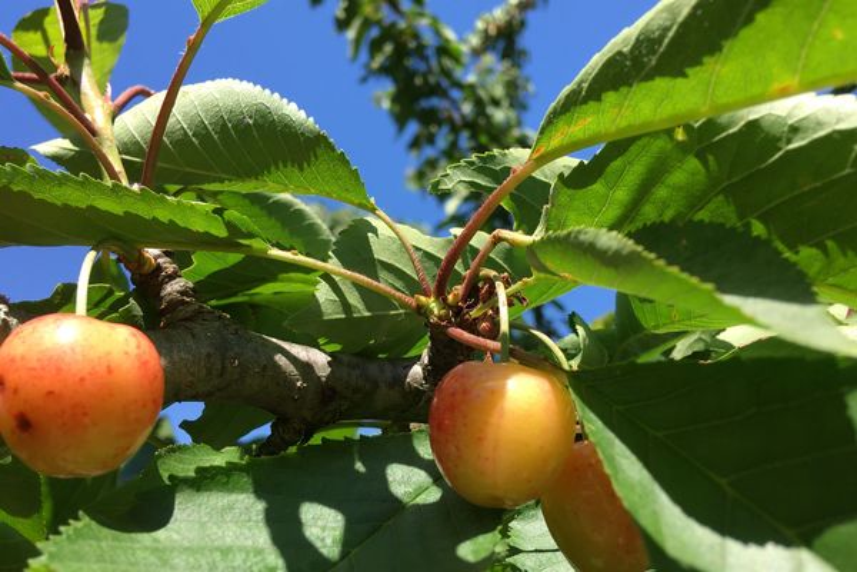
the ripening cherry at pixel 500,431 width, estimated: 2.1 cm
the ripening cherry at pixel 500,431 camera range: 19.3 cm
